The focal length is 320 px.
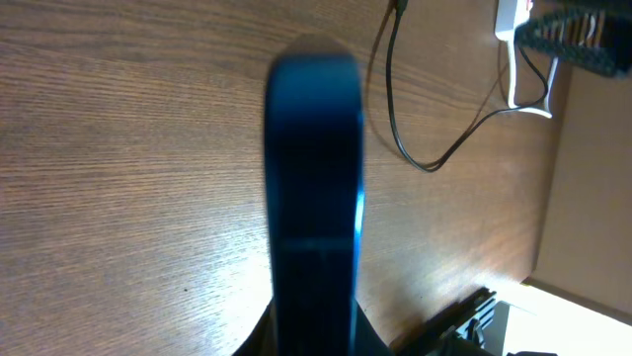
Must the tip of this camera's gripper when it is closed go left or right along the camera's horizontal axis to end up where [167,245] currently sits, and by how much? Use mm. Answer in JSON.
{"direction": "left", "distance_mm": 93}

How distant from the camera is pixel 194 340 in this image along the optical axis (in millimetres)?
225

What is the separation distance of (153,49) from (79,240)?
4.39 inches

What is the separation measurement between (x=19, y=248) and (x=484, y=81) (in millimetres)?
517

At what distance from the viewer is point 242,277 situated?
0.795 feet

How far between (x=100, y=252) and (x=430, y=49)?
1.163ft

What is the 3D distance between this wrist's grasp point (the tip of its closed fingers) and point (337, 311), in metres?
0.04

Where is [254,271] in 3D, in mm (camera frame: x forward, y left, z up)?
(248, 48, -72)

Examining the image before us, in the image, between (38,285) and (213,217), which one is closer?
(38,285)

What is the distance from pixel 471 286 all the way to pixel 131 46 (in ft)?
1.96

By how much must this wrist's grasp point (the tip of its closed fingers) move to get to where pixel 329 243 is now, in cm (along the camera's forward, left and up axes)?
(-4.5, -0.3, 2.4)

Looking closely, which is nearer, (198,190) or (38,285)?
(38,285)

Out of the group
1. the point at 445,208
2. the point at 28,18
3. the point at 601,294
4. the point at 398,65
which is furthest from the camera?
the point at 601,294

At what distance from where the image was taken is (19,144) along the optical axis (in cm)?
14.9

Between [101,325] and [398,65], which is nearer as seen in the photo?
[101,325]

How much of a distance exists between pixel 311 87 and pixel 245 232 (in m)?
0.20

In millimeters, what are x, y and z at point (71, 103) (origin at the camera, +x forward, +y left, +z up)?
(159, 122, 38)

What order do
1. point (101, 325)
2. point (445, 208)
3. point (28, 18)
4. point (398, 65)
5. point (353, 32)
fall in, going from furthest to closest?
point (445, 208), point (398, 65), point (353, 32), point (101, 325), point (28, 18)

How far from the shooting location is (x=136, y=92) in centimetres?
17.6

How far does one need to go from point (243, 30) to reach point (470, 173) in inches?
15.42

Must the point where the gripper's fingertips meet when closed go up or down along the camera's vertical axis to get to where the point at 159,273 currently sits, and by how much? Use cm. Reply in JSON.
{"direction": "down", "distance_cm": 2.6}

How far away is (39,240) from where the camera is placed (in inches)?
6.27

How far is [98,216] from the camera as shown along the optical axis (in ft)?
0.57

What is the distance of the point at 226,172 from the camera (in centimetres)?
22.0

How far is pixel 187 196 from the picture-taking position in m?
0.20

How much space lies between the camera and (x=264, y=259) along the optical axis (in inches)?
9.95

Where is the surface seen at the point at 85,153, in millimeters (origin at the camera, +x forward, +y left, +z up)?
(166, 121, 13)
